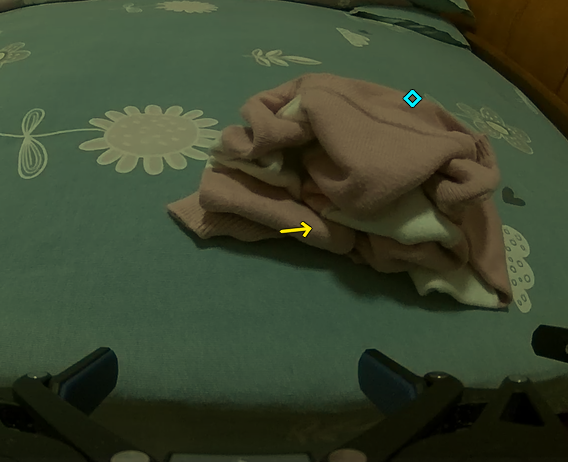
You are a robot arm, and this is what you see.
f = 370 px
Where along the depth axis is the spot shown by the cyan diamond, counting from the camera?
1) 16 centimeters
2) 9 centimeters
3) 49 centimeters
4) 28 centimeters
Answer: 4)
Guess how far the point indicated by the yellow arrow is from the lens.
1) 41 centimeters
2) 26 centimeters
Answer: 2)
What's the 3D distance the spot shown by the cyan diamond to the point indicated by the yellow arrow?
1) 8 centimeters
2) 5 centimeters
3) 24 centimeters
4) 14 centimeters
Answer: 4)
